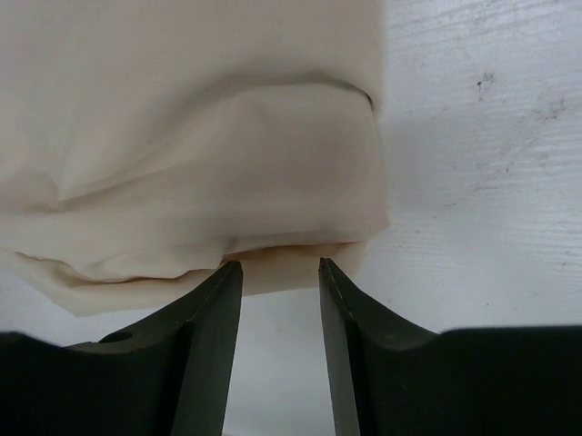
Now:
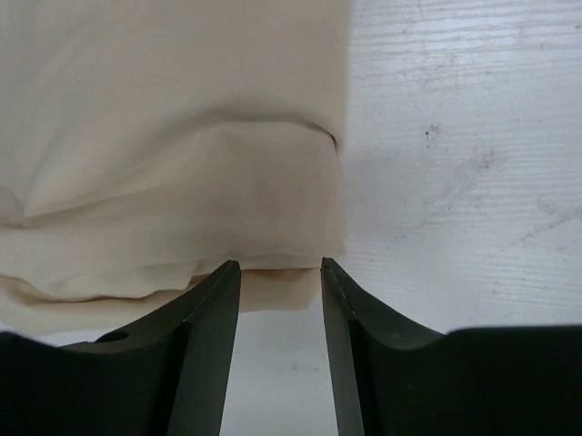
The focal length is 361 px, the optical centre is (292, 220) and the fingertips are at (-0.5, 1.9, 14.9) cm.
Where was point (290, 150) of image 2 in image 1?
[323, 116]
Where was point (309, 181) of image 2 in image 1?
[346, 148]
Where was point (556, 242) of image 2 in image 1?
out of view
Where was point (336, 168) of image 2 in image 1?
[374, 132]
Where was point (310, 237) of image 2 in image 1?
[345, 212]
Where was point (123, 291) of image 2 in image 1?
[157, 271]
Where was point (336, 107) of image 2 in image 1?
[371, 62]
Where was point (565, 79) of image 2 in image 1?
out of view
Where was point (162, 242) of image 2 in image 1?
[190, 222]
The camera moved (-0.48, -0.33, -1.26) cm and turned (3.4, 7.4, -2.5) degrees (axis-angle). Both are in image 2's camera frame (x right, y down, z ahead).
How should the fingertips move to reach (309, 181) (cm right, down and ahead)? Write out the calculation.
Same point in image 1: (346, 148)
Lens distortion: small
Corrected for the turn = (346, 148) rotated by (-3.4, -7.4, 2.5) degrees = (301, 172)
Shift in y = 172 − 181 = -9 px, too small to triangulate
Depth ≈ 20.3 cm
Right of the camera = (x − centre x) × depth / focal length = (309 − 292) × 20.3 / 361 = 1.0 cm
Down from the camera = (y − centre y) × depth / focal length = (181 − 220) × 20.3 / 361 = -2.2 cm
Offset = (right, down, depth) − fingertips = (1.0, -2.2, 20.3) − (-0.5, 1.9, 14.9) = (1.5, -4.1, 5.4) cm
Would the fingertips close on that exact spot? no
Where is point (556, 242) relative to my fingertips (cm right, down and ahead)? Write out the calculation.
Same point in image 1: out of view, so can't triangulate
Depth ≈ 18.6 cm
Right of the camera ≈ 13.8 cm
Down from the camera ≈ 1.2 cm
Offset = (right, down, depth) − fingertips = (13.8, 1.2, 18.6) − (-0.5, 1.9, 14.9) = (14.3, -0.7, 3.7) cm
Would the fingertips close on that exact spot? no
